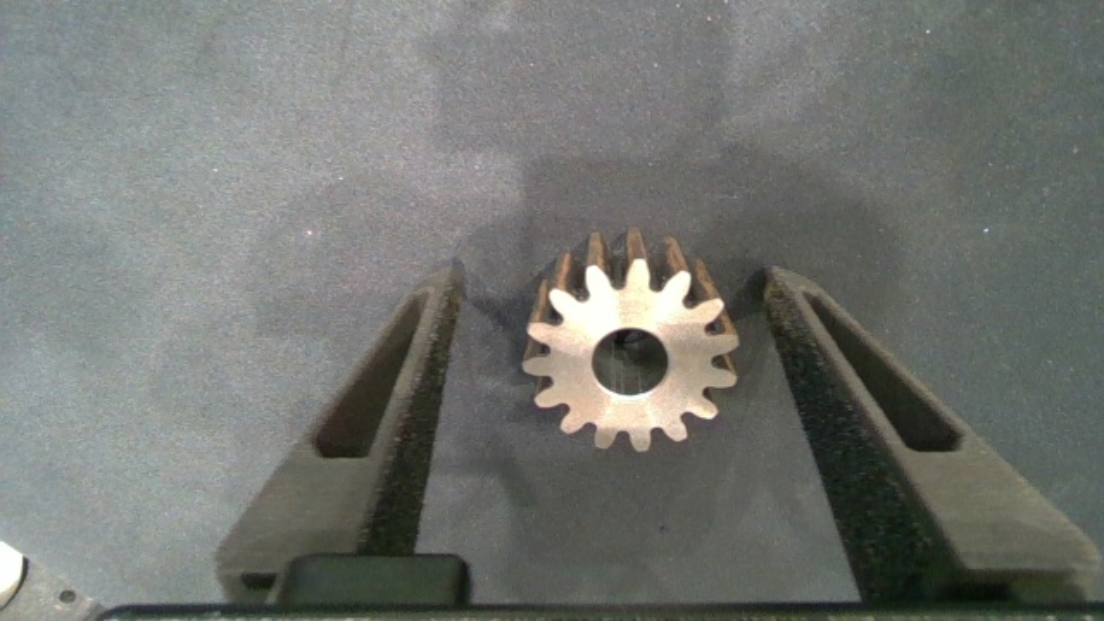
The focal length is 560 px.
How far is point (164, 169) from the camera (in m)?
0.128
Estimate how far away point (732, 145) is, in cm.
11.6
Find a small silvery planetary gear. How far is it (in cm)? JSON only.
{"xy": [599, 368], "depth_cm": 11.9}
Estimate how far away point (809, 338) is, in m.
0.099
